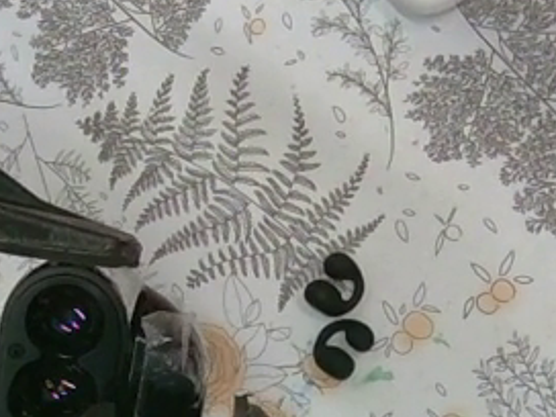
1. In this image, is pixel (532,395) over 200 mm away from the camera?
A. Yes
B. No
A
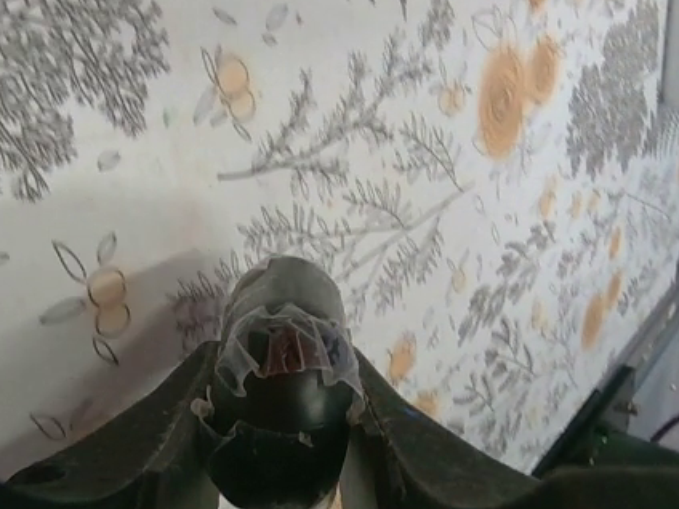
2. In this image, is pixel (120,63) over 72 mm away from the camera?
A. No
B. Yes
B
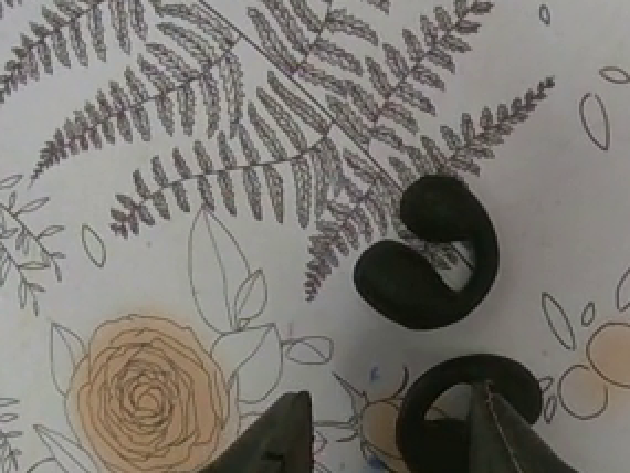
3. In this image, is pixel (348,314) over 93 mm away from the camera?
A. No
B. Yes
B
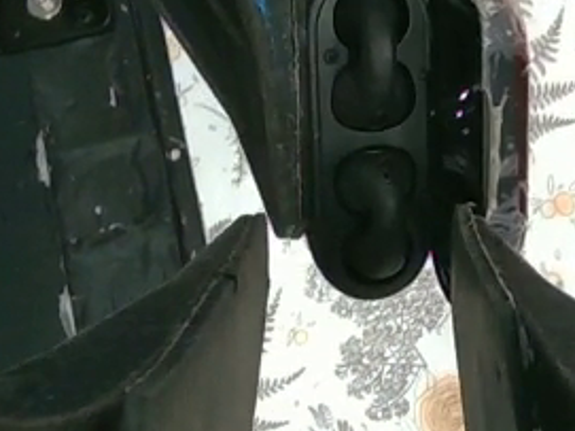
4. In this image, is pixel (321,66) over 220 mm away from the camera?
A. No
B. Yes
A
